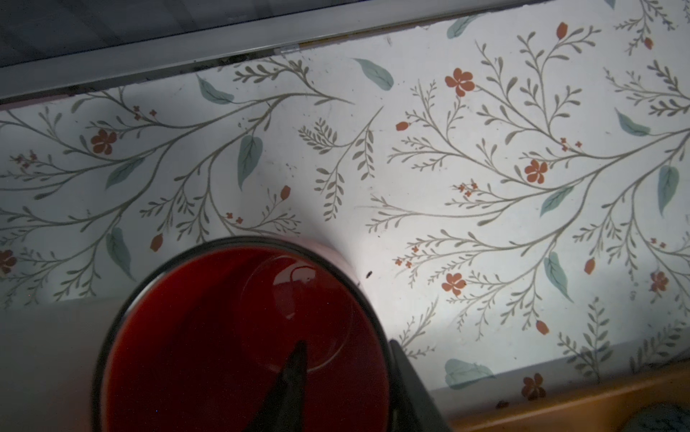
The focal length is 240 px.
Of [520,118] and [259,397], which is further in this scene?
[520,118]

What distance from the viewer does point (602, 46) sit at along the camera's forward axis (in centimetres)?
16.7

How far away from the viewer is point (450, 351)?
0.157m

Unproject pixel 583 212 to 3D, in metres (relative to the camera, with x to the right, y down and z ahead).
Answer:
(0.160, -0.002, 0.163)

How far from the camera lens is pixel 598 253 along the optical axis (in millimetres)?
162

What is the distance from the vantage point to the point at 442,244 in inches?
6.28

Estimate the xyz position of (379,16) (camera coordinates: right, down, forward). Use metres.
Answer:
(0.024, -0.132, 0.172)

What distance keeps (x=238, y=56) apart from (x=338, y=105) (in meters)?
0.081

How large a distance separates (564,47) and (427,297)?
186mm

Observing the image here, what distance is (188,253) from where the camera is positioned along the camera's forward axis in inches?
2.86

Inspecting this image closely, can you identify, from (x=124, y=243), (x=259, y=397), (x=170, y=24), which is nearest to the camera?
(x=259, y=397)

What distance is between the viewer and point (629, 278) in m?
0.161

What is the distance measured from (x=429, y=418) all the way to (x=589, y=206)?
0.184m

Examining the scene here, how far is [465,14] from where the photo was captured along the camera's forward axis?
0.552ft

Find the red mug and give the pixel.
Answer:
(224, 337)

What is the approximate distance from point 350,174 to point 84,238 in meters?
0.175

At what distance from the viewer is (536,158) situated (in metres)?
0.163

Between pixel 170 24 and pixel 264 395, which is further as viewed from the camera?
pixel 170 24
